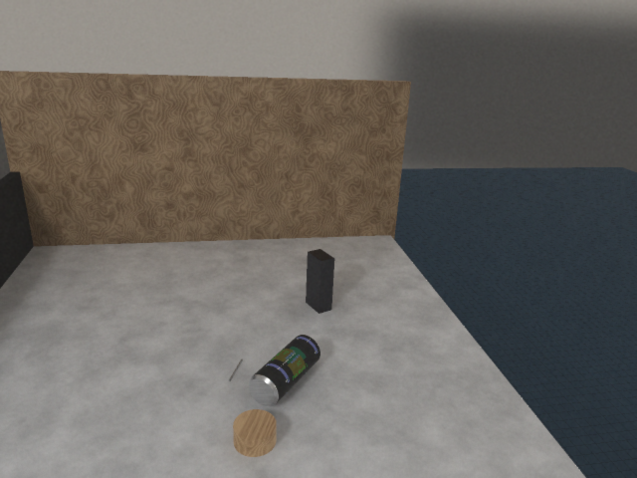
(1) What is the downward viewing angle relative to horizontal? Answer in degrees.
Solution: About 23°.
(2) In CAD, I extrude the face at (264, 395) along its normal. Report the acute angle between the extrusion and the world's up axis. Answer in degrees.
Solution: About 90°.
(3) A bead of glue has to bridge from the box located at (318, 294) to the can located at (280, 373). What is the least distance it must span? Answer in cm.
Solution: About 14.9 centimetres.
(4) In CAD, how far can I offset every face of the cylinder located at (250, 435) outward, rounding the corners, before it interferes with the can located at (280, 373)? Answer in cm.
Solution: About 3.2 centimetres.
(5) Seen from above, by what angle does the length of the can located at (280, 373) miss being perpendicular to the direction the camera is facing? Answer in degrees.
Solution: About 61°.
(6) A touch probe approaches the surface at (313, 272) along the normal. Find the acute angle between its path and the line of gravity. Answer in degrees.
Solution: About 90°.
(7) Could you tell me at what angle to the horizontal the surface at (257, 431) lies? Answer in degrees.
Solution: About 0°.
